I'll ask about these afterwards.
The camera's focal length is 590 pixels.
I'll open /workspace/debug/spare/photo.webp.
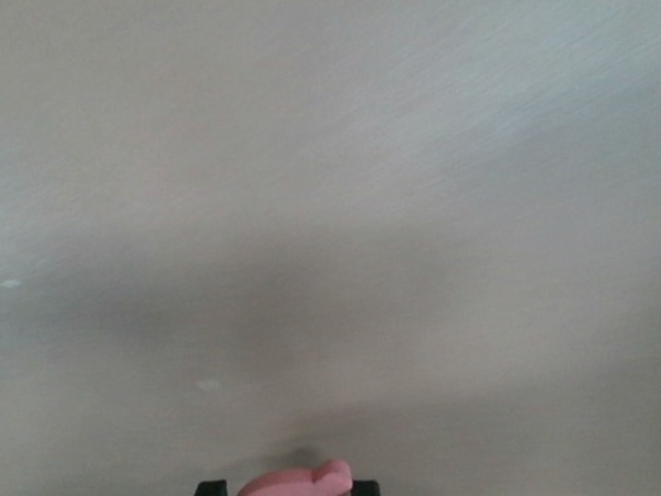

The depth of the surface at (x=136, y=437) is 17.2 cm.
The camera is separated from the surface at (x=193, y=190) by 16.5 cm.
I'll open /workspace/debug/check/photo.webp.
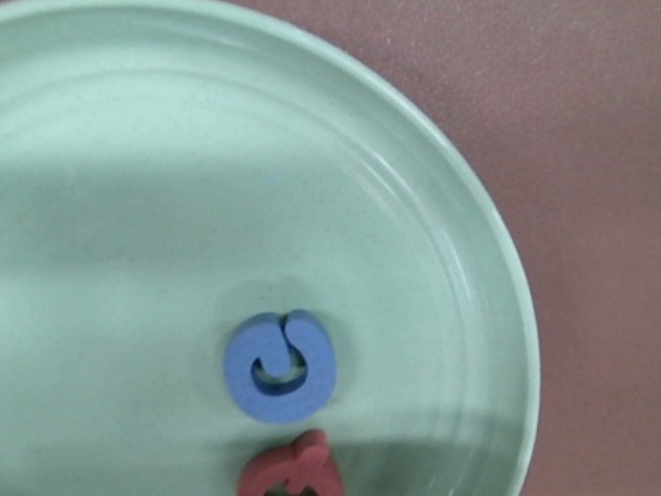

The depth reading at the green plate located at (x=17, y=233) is 15.8 cm.
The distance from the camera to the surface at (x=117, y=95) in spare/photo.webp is 16.4 cm.
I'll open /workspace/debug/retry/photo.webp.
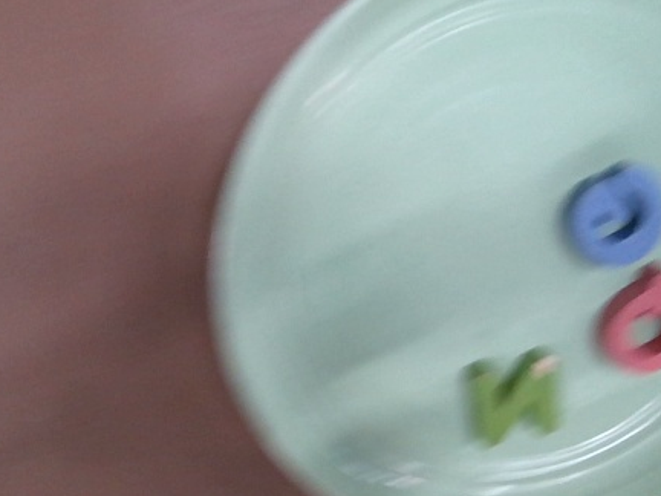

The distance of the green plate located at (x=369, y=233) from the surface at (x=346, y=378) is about 5.1 cm.
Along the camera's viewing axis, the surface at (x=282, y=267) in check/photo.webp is 16.2 cm out.
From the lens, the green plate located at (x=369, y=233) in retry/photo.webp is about 19.1 cm away.
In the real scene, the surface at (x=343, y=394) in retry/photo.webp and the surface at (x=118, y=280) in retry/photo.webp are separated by 8.4 cm, point to point.
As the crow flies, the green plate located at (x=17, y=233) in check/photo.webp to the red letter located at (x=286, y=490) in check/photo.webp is 10.6 cm.
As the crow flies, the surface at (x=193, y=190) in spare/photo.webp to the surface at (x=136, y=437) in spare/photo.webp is 7.5 cm.
